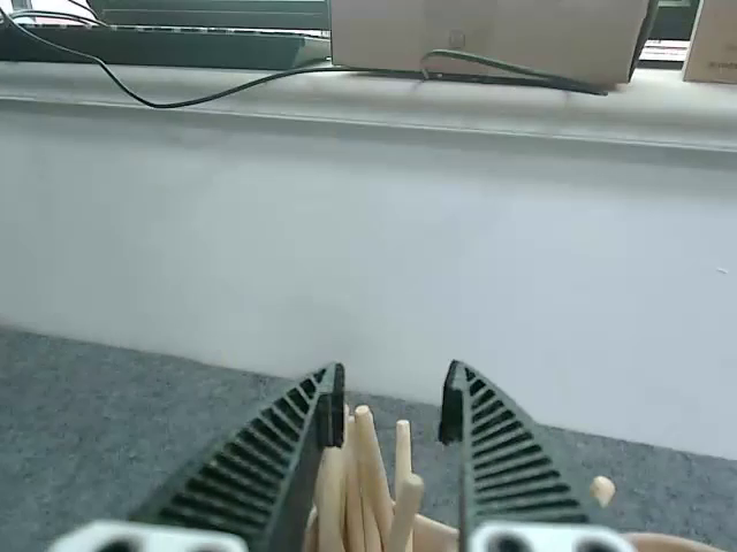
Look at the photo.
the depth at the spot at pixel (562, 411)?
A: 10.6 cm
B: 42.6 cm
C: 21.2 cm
B
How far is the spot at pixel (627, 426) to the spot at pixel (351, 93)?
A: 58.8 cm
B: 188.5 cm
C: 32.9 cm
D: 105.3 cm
C
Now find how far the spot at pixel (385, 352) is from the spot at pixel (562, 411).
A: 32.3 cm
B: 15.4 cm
B
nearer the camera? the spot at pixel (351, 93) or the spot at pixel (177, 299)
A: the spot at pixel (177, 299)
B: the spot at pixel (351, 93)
B
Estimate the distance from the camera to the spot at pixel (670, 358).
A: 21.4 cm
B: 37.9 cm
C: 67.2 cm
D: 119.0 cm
B
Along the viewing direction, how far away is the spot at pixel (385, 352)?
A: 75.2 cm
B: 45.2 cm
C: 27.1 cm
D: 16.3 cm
B
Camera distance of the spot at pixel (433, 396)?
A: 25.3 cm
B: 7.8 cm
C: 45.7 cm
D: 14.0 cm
C
